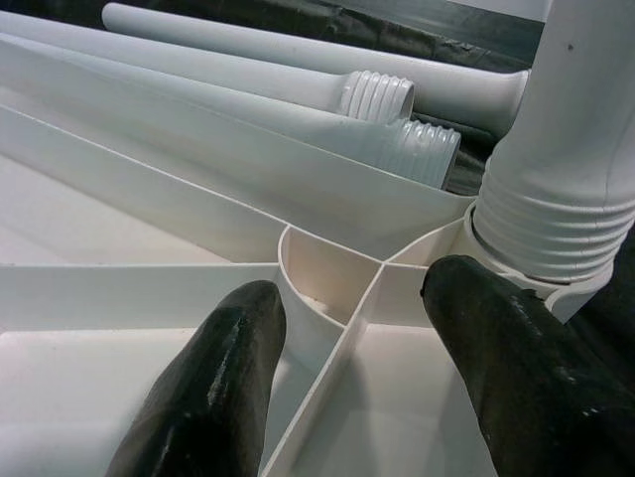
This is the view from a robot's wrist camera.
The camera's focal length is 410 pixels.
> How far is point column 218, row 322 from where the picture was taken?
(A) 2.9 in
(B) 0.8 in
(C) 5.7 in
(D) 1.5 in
A
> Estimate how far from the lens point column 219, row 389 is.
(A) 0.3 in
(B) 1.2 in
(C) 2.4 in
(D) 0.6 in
C
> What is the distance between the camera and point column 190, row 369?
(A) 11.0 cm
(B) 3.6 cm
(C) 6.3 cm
C
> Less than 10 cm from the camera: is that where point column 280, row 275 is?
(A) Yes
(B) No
B
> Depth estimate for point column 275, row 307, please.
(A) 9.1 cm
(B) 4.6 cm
A
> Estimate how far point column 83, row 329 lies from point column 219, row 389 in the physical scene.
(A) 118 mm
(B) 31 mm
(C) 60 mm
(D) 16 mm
A
